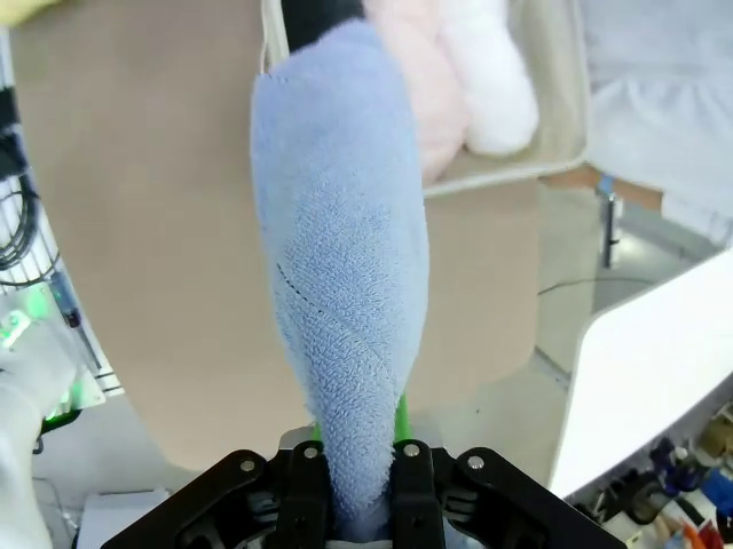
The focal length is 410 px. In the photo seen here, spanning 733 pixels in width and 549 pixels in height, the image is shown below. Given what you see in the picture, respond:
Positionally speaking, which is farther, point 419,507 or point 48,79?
point 48,79

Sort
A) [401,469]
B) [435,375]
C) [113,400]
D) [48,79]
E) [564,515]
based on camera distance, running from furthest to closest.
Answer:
1. [113,400]
2. [435,375]
3. [48,79]
4. [401,469]
5. [564,515]

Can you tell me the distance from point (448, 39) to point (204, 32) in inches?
9.46

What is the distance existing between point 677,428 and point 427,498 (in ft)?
13.111

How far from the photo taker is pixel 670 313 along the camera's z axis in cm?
76.1

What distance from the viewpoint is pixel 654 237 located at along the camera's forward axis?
1895mm

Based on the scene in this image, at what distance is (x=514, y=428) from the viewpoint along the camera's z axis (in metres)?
2.219

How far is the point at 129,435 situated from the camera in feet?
4.958

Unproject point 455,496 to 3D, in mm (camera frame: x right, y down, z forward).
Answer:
(23, 56, 96)

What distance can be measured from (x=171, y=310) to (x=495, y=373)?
1.582 feet

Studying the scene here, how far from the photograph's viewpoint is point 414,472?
0.094 m

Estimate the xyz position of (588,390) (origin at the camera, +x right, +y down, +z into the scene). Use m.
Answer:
(0.455, 0.222, 0.753)

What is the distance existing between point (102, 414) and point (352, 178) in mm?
1812

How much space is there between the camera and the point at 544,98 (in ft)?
1.266

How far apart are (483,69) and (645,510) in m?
3.000

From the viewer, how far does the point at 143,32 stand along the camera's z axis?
0.321 meters

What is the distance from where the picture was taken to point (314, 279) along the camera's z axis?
12.1cm

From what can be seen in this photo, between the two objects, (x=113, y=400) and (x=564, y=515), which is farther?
(x=113, y=400)

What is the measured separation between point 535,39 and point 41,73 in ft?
1.720

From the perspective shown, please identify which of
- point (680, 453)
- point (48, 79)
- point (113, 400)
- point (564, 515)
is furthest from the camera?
point (680, 453)

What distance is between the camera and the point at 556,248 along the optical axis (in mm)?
1733

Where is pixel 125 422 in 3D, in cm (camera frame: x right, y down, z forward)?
(-102.1, 59.3, 148.4)

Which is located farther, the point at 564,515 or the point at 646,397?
the point at 646,397
